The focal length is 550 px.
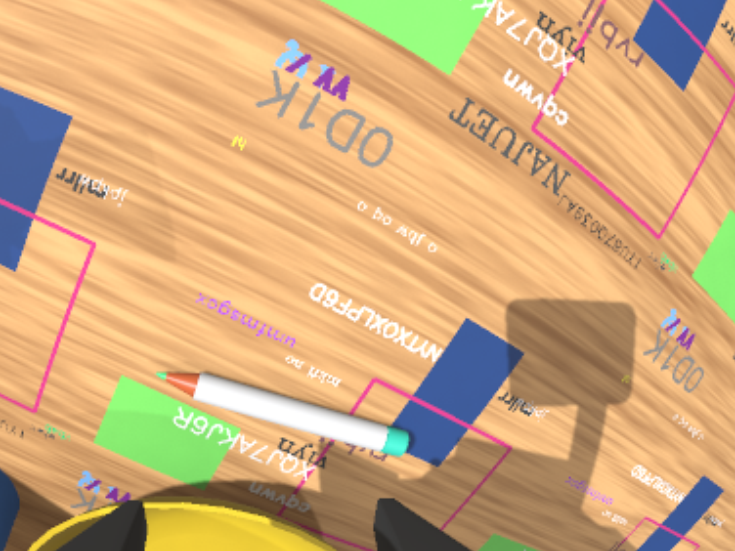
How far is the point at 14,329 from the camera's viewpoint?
19.4cm

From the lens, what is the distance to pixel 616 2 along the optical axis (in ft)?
0.639

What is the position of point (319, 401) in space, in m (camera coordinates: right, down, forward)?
(-0.020, 0.053, 0.226)

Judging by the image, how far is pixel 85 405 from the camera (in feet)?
0.686

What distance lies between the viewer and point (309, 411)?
216mm

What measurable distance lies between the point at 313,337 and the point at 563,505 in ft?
0.561

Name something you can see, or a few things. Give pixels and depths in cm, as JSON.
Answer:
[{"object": "marker", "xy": [290, 413], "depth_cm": 21.3}]

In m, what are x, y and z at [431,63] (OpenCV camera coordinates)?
(0.025, -0.078, 0.192)

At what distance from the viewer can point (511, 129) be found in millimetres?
204

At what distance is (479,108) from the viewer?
0.200 meters

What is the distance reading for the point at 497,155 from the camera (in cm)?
20.7

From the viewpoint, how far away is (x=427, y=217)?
21.0 cm

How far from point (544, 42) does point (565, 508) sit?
0.230m
